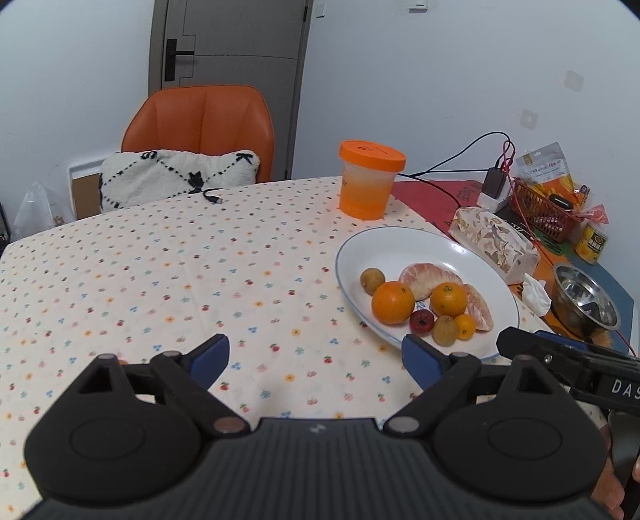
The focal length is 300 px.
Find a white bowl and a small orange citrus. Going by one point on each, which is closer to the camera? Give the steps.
White bowl: pixel (390, 250), depth ≈ 35.6 cm
Small orange citrus: pixel (392, 302), depth ≈ 26.2 cm
Depths: 26.2 < 35.6
Answer: small orange citrus
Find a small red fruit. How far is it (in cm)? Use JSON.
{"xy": [421, 322], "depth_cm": 26.3}
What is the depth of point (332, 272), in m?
0.34
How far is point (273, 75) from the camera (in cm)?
145.5
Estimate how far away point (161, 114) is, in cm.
73.2
